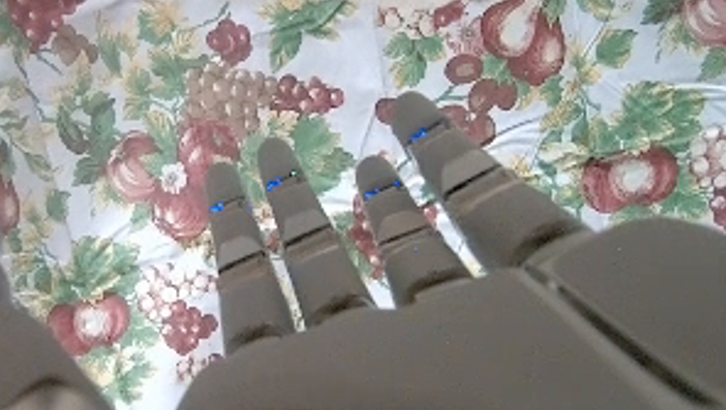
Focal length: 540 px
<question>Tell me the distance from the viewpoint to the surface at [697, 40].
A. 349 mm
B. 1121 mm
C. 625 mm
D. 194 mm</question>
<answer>C</answer>
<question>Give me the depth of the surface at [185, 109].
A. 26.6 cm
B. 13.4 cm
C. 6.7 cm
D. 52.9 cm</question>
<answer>D</answer>
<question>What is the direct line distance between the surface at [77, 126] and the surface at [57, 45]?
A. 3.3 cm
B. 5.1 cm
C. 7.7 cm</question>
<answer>C</answer>
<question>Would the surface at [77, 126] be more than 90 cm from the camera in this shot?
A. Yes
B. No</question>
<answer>B</answer>
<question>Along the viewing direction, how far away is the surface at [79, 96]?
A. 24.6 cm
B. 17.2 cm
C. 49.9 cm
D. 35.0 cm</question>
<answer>C</answer>
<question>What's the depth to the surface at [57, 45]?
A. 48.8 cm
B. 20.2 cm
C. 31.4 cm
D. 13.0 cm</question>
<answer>A</answer>
